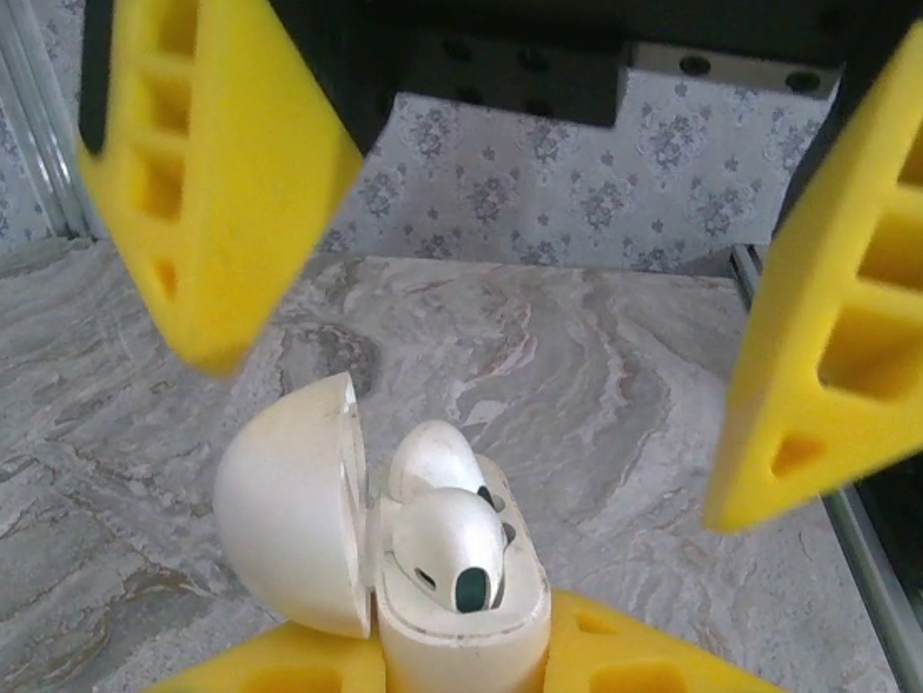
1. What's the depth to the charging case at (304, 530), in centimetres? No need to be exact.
Somewhere near 7 centimetres.
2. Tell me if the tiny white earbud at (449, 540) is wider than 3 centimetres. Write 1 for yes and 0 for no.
0
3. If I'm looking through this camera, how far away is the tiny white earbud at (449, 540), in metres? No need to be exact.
0.07 metres.
